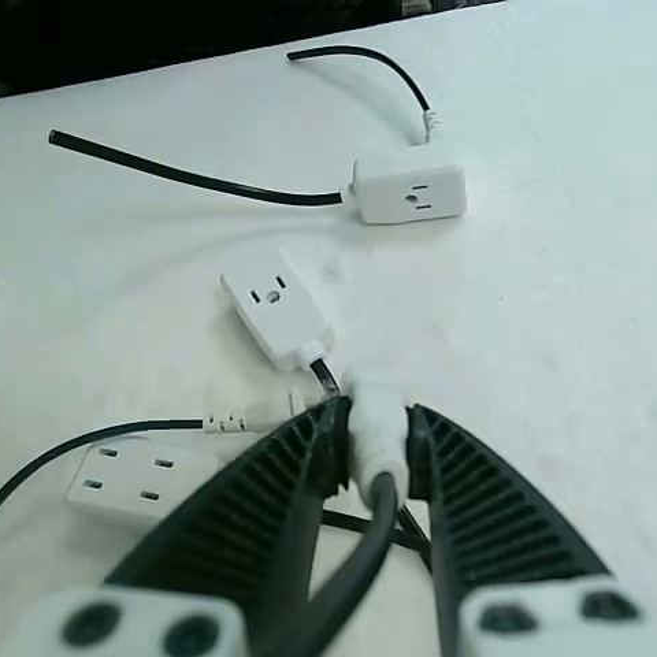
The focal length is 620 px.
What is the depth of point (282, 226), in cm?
30.4
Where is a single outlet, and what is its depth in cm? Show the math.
Location: (274, 307)
Edge pixels: (249, 331), (308, 291)
Size in pixels = sqrt((308 - 249)^2 + (331 - 291)^2) = 71 px
Physical size ≈ 2.9 cm
Depth = focal length * physical size / size in pixels = 620 * 2.9 / 71 = 25.3 cm
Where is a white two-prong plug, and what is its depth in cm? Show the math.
Location: (372, 430)
Edge pixels: (351, 441), (407, 438)
Size in pixels = sqrt((407 - 351)^2 + (441 - 438)^2) = 56 px
Physical size ≈ 1.2 cm
Depth = focal length * physical size / size in pixels = 620 * 1.2 / 56 = 13.3 cm
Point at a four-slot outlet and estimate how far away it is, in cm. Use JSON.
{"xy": [129, 478], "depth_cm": 21.8}
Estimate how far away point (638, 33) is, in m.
0.36
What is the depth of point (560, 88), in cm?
33.9
